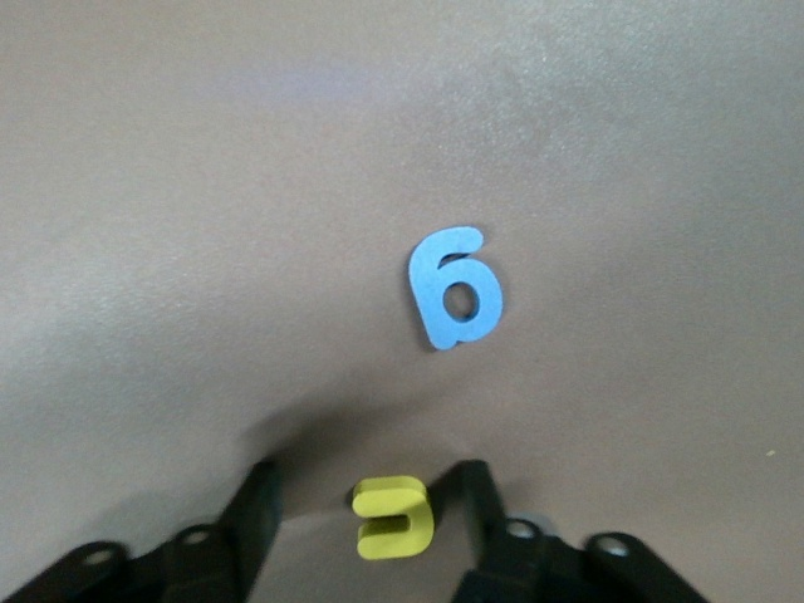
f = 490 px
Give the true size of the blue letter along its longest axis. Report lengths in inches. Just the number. 1.3
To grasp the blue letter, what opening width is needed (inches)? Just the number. 0.9
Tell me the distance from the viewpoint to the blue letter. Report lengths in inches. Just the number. 5.4
